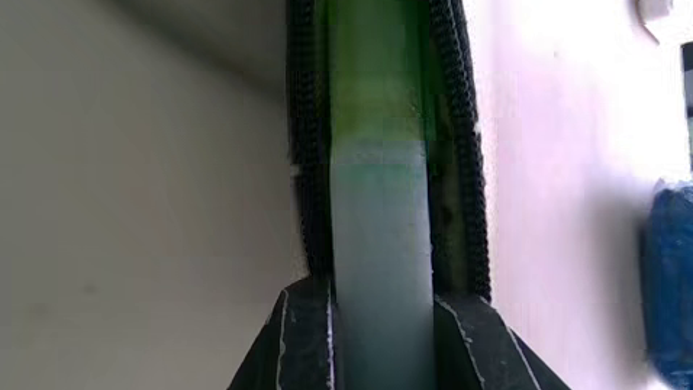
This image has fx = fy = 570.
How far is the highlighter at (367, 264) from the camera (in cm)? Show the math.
Physical span: about 1.4 cm
Edge pixels: (333, 266), (430, 261)
Apparent span = sqrt((430 - 333)^2 + (266 - 261)^2) = 97 px
Depth = focal length * physical span / apparent span = 570 * 1.4 / 97 = 8.2 cm
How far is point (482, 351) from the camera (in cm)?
7.0
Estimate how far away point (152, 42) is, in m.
0.129
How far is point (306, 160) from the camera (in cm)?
9.3
